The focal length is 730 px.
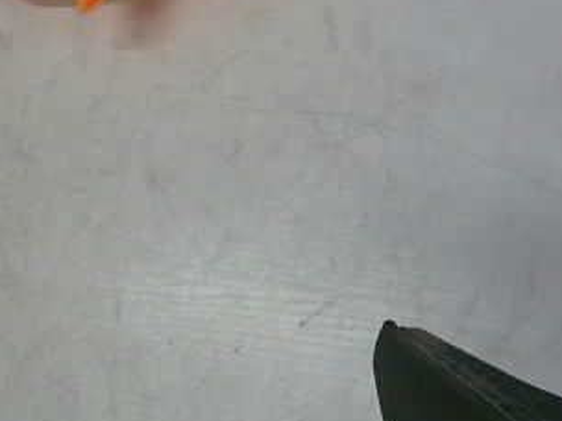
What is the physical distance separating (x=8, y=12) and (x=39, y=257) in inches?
6.78

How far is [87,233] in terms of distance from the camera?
1.346 ft

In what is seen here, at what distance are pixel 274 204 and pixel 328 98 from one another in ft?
0.209

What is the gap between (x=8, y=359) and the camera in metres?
0.401

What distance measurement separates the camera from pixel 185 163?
1.341ft

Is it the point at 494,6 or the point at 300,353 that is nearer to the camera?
the point at 300,353

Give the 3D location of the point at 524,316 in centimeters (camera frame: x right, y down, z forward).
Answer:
(11.0, 4.9, 35.2)

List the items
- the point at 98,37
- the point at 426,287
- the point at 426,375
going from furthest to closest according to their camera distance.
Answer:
1. the point at 98,37
2. the point at 426,287
3. the point at 426,375

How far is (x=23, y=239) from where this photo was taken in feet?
1.376

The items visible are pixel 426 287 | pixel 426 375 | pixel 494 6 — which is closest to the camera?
pixel 426 375

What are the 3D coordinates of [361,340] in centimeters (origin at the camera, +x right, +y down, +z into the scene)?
(3.8, 6.4, 36.3)

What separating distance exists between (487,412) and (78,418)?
1.069 feet

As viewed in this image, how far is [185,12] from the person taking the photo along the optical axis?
0.434 m

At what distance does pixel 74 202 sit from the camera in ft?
1.370

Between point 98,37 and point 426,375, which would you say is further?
point 98,37

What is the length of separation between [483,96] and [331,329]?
0.455ft

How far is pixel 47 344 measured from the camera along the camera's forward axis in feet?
1.306

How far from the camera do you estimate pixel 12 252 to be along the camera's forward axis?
419mm

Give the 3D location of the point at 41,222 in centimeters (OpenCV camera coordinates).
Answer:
(-14.2, 0.7, 41.9)

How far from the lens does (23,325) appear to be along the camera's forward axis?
0.404 m

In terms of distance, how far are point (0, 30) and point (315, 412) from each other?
0.314 meters

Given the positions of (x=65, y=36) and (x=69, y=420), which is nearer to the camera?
(x=69, y=420)

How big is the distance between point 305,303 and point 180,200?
0.092m
